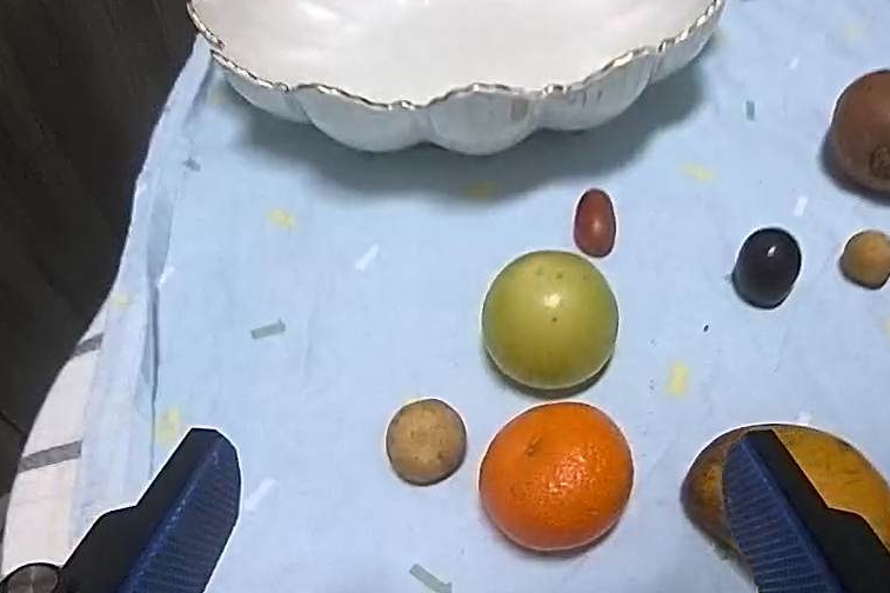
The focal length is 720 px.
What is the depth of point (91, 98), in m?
0.52
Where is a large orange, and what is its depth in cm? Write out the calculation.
Location: (555, 472)
Edge pixels: (480, 476), (633, 476)
Size in pixels = 633 - 480 = 153 px
Actual size ≈ 4.5 cm
Distance from the camera = focal length × actual size / size in pixels = 720 × 4.5 / 153 = 21.2 cm
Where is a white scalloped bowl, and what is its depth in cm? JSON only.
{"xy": [470, 10], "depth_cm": 42.5}
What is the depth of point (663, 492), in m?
0.22
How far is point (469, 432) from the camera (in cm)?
24.6
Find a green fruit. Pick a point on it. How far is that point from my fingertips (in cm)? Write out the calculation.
Where the fingertips would meet: at (476, 433), depth ≈ 13.1 cm
Green fruit: at (548, 318), depth ≈ 23.3 cm
Forward = object depth - fingertip depth = 23.3 - 13.1 = 10.2 cm
Right of the fingertips ≈ 2.3 cm
Down from the fingertips ≈ -1.1 cm
Distance = √(forward² + right² + down²) = √(10.2² + 2.3² + (-1.1)²) = 10.5 cm
